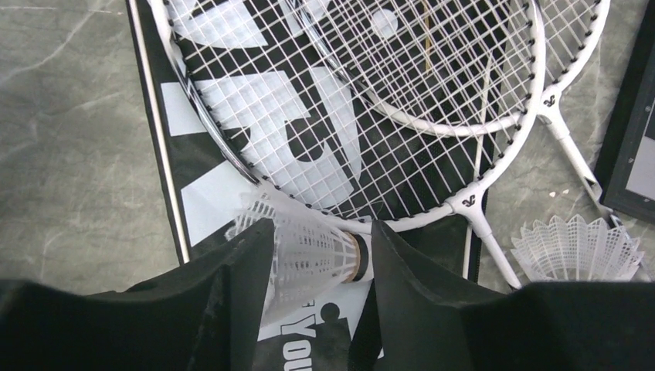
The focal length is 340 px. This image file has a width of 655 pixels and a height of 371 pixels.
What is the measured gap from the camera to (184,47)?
0.18m

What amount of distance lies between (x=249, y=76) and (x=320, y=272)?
0.11 m

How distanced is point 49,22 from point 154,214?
0.374 ft

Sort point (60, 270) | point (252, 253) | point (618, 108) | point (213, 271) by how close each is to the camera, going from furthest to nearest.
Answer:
point (618, 108)
point (60, 270)
point (252, 253)
point (213, 271)

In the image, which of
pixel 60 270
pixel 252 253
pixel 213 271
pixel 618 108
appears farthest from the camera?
pixel 618 108

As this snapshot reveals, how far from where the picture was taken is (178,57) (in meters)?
0.17

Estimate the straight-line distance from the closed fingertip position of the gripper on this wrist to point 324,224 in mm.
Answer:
25

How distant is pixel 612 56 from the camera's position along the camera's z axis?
0.762ft

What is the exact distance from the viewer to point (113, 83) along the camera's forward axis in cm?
18.1

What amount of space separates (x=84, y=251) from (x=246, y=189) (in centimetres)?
9.6

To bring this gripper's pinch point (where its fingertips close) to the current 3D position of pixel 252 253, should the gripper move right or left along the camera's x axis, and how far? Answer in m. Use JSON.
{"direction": "left", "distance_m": 0.020}

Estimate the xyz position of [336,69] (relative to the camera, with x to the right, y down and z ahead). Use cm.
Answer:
(0.2, -6.5, 18.9)

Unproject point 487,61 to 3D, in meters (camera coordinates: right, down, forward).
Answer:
(0.093, -0.074, 0.201)

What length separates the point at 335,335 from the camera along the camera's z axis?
0.19m

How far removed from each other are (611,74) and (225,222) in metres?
0.28

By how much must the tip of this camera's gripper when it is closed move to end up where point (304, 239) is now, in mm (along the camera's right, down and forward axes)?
(-9, 9, 17)

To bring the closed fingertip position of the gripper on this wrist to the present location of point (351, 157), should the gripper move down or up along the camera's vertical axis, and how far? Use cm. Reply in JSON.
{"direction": "up", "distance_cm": 3.4}

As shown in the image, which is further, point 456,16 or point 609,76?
point 609,76

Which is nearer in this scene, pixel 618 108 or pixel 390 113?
pixel 390 113

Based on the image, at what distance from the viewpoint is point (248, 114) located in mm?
183

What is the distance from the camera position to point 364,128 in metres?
0.19

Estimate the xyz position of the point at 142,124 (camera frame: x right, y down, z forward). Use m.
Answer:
(-0.106, -0.033, 0.184)

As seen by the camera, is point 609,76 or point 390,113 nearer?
point 390,113

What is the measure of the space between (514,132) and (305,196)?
0.13 meters

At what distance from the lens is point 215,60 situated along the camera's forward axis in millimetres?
179

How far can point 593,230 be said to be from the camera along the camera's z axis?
8.35 inches

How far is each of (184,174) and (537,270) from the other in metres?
0.23
